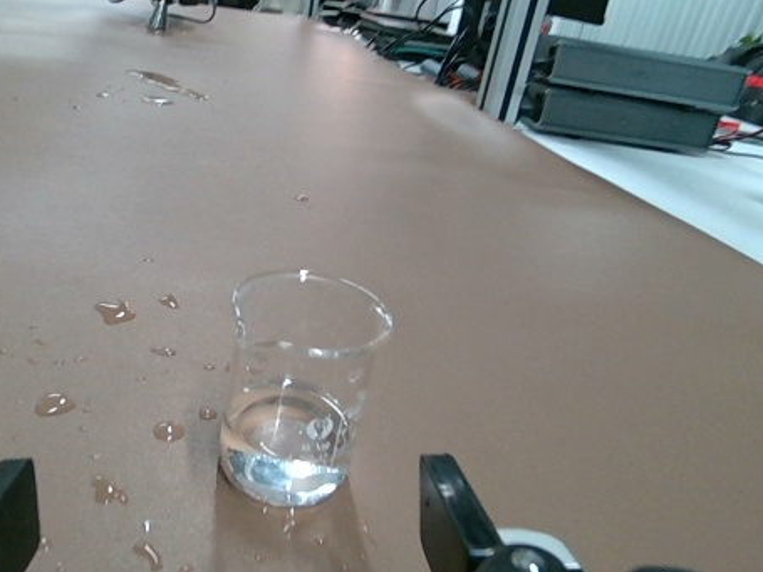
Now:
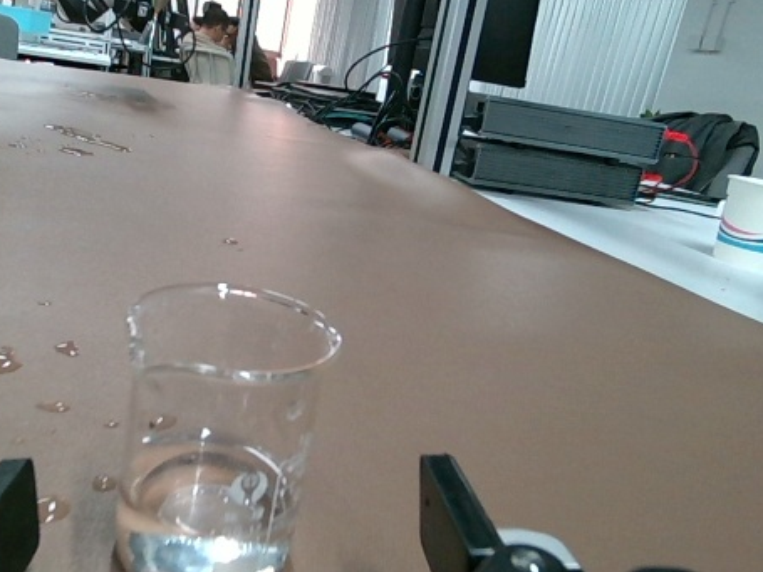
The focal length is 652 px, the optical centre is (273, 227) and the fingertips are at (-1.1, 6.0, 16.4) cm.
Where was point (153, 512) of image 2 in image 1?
[246, 437]
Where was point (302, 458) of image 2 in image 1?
[359, 408]
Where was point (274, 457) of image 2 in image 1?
[338, 404]
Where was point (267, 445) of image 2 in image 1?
[333, 392]
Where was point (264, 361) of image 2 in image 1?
[332, 339]
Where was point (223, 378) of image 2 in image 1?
[300, 352]
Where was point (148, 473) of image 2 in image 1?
[243, 409]
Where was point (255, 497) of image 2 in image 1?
[324, 434]
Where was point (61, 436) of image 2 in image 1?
[172, 376]
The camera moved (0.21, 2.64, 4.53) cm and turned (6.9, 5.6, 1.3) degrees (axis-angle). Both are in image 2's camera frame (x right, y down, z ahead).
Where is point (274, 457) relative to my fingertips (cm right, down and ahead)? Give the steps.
Same point in image 1: (338, 404)
Lens distortion: small
Without the rotation = (338, 404) rotated by (-6.9, -5.6, -1.3) degrees = (280, 490)
Disparity in y = 490 - 457 = 33 px
Pixels from centre = 490 - 227 = 263 px
Depth = (focal length · move down - pixels from centre · move ahead) / disparity = (652 · 2.64 - 263 · 4.53) / 33 = (1721.28 - 1191.39) / 33 = 529.89 / 33 = 16.1 cm
Right of the camera = (x - centre x) · depth / focal length = (274 - 273) · 16.1 / 652 = 0.0 cm
Down from the camera = (y - centre y) · depth / focal length = (457 - 227) · 16.1 / 652 = 5.7 cm
Offset = (right, down, depth) - fingertips = (0.0, 5.7, 16.1) - (-1.1, 6.0, 16.4) = (1.1, -0.3, -0.3) cm
Between the fingers? yes
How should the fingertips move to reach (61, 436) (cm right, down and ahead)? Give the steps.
Same point in image 1: (172, 376)
Lens distortion: small
Without the rotation = (172, 376) rotated by (-6.9, -5.6, -1.3) degrees = (105, 469)
Disparity in x = 105 - 61 = 44 px
Pixels from centre = 105 - 273 = -168 px
Depth = (focal length · move right - pixels from centre · move ahead) / disparity = (652 · 0.21 - (-168) · 4.53) / 44 = (136.92 - (-761.04)) / 44 = 897.96 / 44 = 20.4 cm
Right of the camera = (x - centre x) · depth / focal length = (61 - 273) · 20.4 / 652 = -6.6 cm
Down from the camera = (y - centre y) · depth / focal length = (436 - 227) · 20.4 / 652 = 6.5 cm
Offset = (right, down, depth) - fingertips = (-6.6, 6.5, 20.4) - (-1.1, 6.0, 16.4) = (-5.5, 0.5, 4.0) cm
Between the fingers? no
